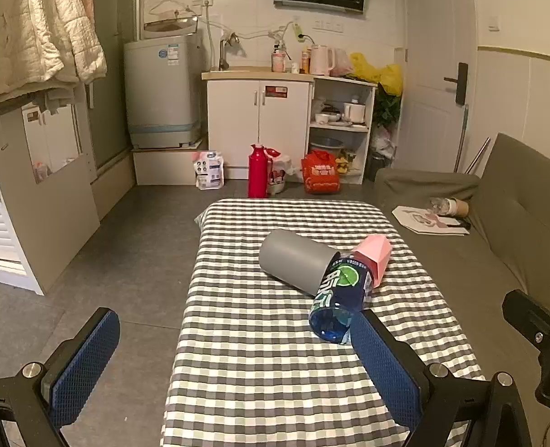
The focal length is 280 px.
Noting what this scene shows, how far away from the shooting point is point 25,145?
28.65 inches

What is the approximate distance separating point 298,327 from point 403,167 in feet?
6.866

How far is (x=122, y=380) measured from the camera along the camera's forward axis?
66.5cm

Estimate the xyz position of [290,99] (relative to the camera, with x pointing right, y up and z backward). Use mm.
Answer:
(128, 850, -1792)

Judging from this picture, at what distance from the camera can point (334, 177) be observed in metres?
1.886

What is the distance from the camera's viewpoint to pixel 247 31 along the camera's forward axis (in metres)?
1.845

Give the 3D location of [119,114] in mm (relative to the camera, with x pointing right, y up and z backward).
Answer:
(-1051, 772, -1606)

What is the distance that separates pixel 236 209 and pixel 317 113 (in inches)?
66.02

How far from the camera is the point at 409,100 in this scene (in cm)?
187.0

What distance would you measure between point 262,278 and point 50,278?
1116 mm

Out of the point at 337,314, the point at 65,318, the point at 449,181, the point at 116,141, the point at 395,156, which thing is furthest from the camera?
the point at 395,156

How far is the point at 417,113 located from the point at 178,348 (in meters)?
2.131

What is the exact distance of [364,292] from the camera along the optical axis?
1.046 feet

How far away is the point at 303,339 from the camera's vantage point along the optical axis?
32.3 centimetres

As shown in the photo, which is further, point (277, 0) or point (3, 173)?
point (277, 0)

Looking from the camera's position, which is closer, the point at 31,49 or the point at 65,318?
the point at 31,49

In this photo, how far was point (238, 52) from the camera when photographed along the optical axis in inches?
75.89

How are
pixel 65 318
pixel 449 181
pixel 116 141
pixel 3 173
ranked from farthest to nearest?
pixel 116 141
pixel 449 181
pixel 65 318
pixel 3 173

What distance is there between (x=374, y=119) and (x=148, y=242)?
186.7 cm

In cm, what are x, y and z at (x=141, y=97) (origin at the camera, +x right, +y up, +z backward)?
(-87.5, 87.0, -160.1)

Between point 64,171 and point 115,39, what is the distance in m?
1.073

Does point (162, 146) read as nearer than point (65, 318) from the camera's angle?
No

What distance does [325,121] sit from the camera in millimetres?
1997
